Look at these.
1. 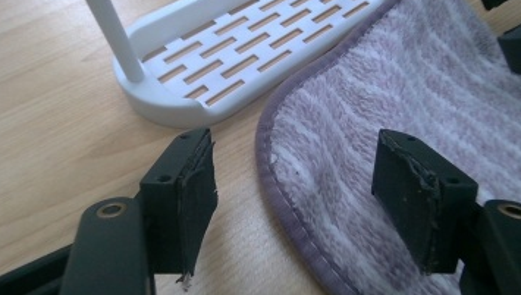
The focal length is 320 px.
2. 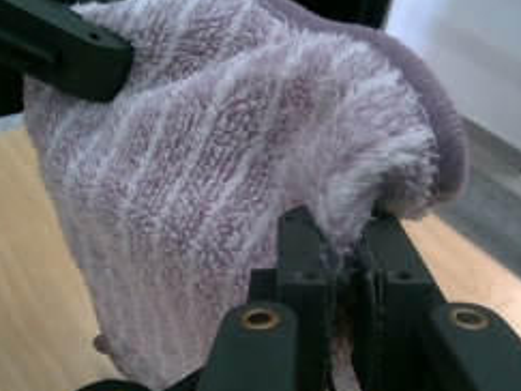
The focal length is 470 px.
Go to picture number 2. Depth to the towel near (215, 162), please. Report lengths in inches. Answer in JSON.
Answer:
{"answer_in": 5.2}
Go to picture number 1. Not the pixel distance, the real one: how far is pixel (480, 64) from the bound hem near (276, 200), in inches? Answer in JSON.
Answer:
{"answer_in": 4.9}
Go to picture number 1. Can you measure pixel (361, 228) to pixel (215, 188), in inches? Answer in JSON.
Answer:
{"answer_in": 2.2}
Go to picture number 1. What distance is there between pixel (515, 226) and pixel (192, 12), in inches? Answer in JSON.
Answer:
{"answer_in": 6.6}
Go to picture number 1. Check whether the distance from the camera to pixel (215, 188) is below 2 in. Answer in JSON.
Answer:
{"answer": false}
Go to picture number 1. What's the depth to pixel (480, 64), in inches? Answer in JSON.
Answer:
{"answer_in": 6.0}
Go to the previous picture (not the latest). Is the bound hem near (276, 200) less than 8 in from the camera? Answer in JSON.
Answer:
{"answer": true}
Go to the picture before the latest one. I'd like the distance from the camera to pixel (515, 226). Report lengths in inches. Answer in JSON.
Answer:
{"answer_in": 2.5}
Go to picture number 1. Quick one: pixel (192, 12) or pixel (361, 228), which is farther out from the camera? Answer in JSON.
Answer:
{"answer": "pixel (192, 12)"}
